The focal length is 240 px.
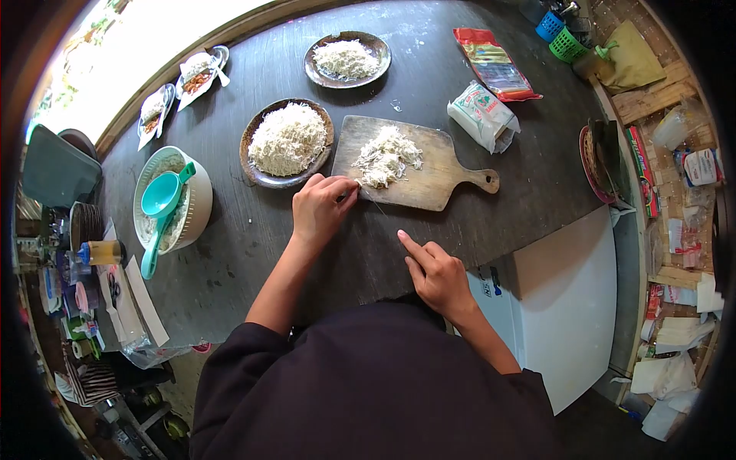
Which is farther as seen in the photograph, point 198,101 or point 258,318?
point 198,101

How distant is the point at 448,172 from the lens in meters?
0.41

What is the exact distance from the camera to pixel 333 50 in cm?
37.3

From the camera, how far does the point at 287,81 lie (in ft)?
1.35

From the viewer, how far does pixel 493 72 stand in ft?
1.36

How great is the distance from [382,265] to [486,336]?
22.0 cm

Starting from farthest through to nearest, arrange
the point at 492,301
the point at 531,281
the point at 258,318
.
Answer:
the point at 492,301 → the point at 531,281 → the point at 258,318

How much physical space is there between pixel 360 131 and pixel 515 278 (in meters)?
0.51

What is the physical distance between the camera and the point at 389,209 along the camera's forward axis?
421 mm

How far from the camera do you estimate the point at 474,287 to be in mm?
797

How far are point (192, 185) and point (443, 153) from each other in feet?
1.49

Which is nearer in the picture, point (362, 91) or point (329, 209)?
point (329, 209)

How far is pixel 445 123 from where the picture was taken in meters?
0.42

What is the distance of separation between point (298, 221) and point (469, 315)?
0.997ft

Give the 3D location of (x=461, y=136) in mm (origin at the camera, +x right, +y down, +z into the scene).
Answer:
(184, -209, 422)

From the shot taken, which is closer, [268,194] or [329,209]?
[329,209]

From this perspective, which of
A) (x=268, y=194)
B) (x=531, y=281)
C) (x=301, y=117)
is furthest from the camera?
(x=531, y=281)

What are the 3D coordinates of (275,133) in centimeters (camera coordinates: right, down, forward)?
(-17.0, -18.8, 36.4)

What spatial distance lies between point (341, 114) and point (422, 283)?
0.35 metres

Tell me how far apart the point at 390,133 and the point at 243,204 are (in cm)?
31.4

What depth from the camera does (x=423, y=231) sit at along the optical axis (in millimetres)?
421

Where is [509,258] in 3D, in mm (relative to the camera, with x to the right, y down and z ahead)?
(358, 51, 533)

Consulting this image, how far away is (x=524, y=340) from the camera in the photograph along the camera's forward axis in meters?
0.53
